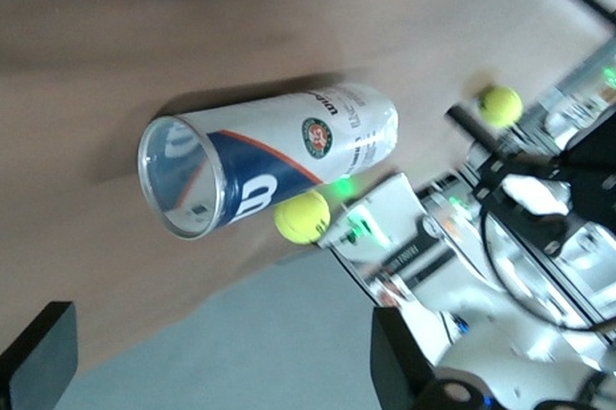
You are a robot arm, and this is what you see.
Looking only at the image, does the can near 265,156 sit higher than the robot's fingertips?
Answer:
Yes.
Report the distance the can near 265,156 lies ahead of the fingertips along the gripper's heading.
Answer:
That'd be 151 millimetres.
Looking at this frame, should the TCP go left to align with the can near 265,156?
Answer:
No.
